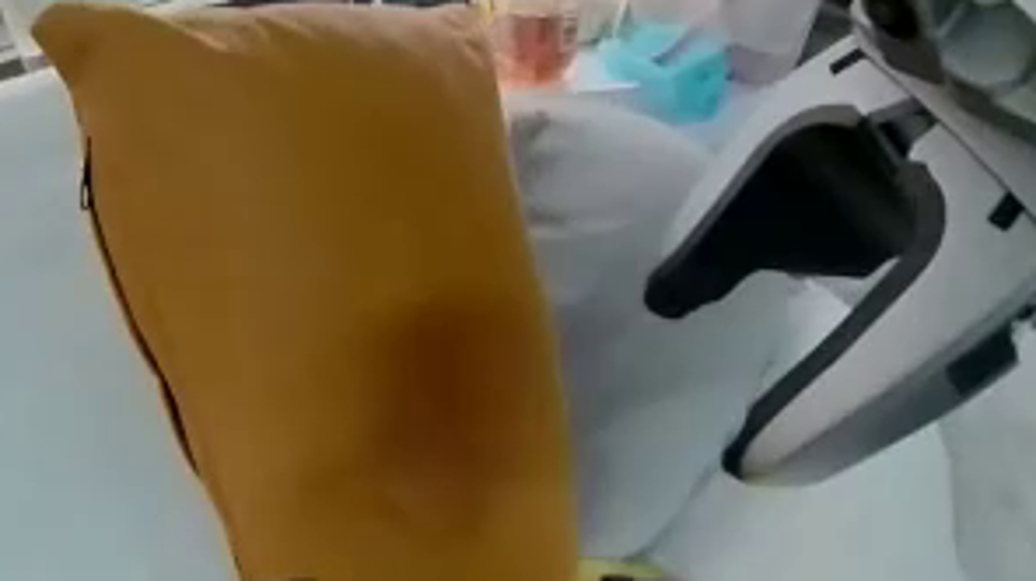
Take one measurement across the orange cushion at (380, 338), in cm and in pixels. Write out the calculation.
Physical span ≈ 15.5 cm
Opposite edges: (173, 402), (538, 291)
Apparent span = sqrt((538 - 173)^2 + (402 - 291)^2) = 382 px
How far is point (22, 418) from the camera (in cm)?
19.6
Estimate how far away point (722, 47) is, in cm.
51.4
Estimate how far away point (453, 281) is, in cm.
21.2
